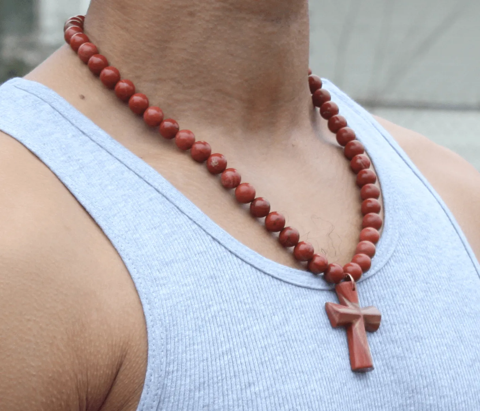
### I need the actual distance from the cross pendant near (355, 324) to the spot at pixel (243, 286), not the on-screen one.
Somewhere around 5 centimeters.

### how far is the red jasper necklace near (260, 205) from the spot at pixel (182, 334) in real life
Around 9 centimeters.

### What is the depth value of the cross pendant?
Approximately 48 centimeters.

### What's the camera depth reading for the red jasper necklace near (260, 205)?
Looks like 52 centimeters.

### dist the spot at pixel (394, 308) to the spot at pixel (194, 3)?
18 centimeters

